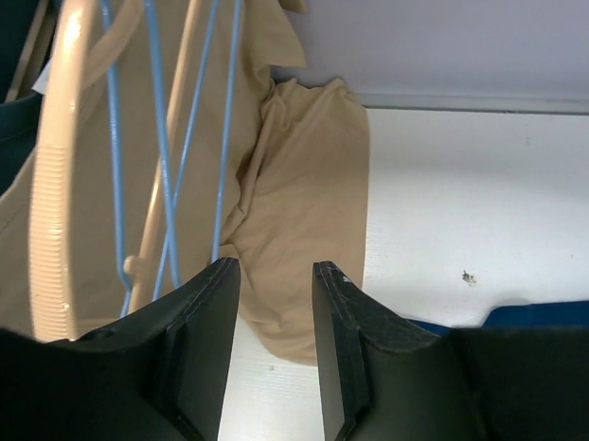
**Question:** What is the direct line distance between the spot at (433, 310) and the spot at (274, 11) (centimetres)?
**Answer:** Approximately 42.6 centimetres.

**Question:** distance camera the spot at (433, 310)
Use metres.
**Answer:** About 0.508 metres from the camera.

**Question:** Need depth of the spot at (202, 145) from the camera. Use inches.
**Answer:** The spot at (202, 145) sits about 15.5 inches away.

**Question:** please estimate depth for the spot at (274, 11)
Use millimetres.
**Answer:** Around 408 millimetres.

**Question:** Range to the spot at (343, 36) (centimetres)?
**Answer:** The spot at (343, 36) sits about 51.1 centimetres away.

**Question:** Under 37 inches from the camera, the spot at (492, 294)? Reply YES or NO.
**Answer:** YES

